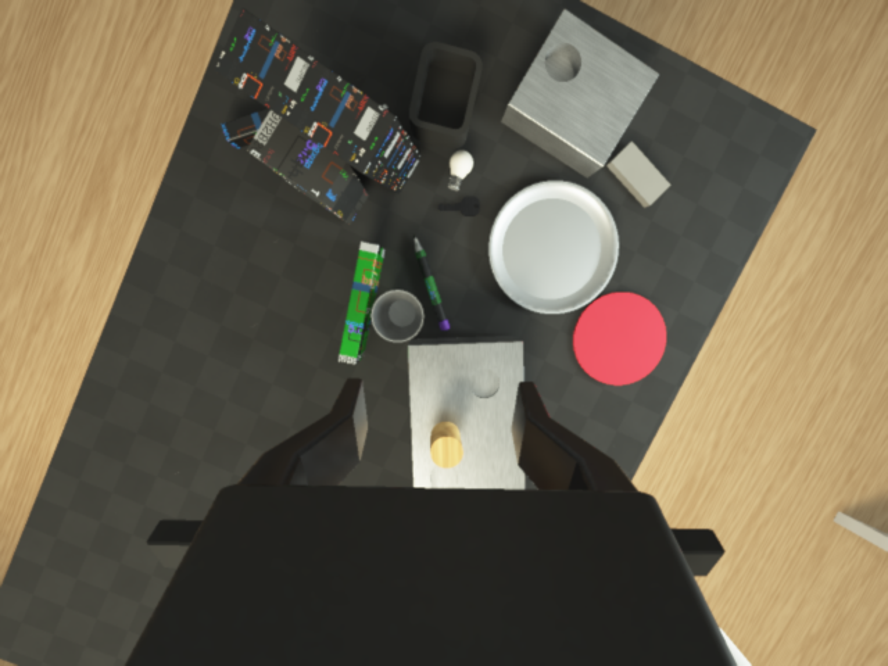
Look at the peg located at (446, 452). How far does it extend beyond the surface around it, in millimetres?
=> 41
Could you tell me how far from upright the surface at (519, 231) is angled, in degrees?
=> 90
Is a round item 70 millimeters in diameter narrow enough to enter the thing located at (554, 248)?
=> Yes
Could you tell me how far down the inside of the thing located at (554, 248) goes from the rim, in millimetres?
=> 8
